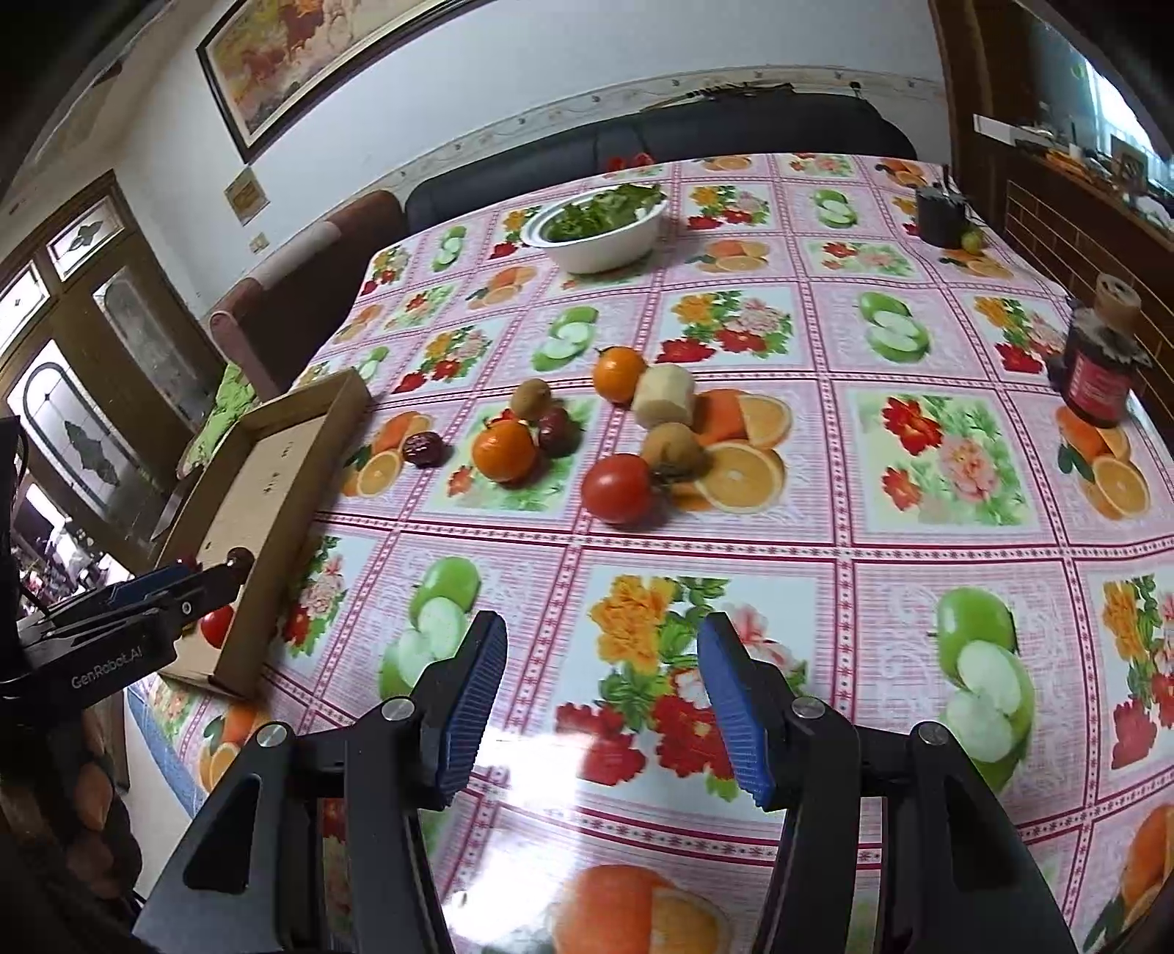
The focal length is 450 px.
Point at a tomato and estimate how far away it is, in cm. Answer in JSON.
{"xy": [617, 488], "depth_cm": 19.7}
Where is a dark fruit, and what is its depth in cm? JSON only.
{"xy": [422, 448], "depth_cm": 27.8}
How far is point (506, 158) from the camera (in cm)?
124.3
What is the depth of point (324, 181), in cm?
144.2
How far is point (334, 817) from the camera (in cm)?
14.4
